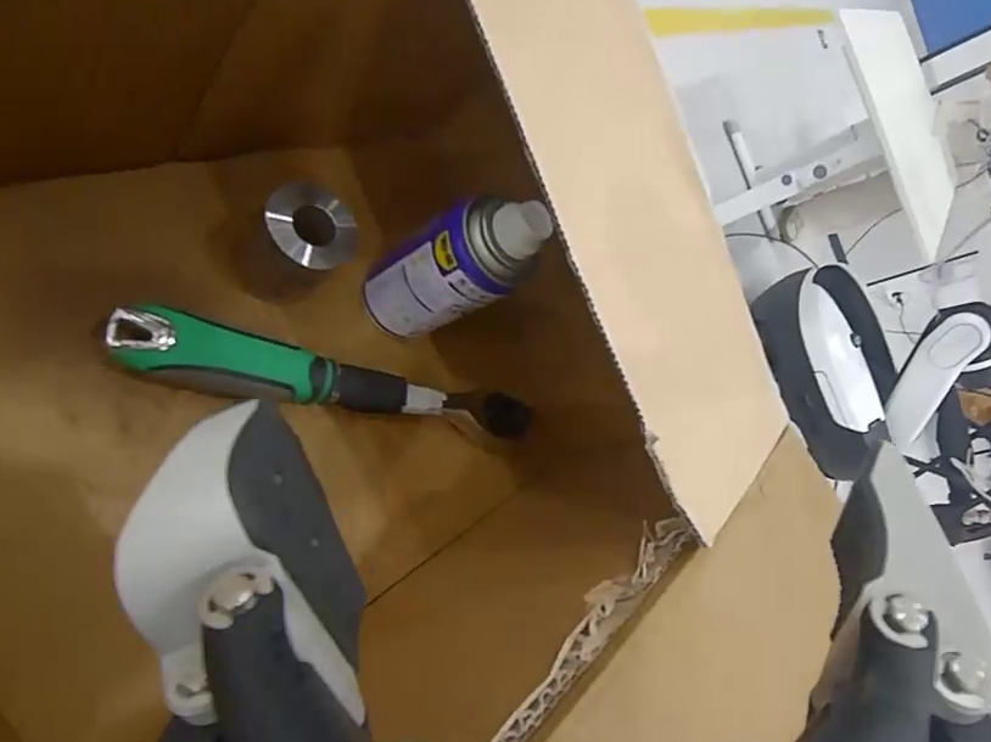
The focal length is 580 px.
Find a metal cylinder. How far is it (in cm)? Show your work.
Position in the image: (311, 221)
Opposite edges: (265, 203), (318, 277)
Size in pixels = √((318 - 265)² + (277 - 203)²) = 91 px
Actual size ≈ 3.5 cm
Depth = focal length · actual size / size in pixels = 580 · 3.5 / 91 = 22.3 cm
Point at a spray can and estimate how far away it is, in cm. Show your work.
Position in the image: (452, 260)
Opposite edges: (437, 219), (481, 307)
Size in pixels = √((481 - 437)² + (307 - 219)²) = 98 px
Actual size ≈ 4.2 cm
Depth = focal length · actual size / size in pixels = 580 · 4.2 / 98 = 24.9 cm
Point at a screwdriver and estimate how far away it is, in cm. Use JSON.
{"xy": [258, 370], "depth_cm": 24.1}
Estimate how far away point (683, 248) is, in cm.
24.1
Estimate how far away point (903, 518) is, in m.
0.101
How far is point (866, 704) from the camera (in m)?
0.071
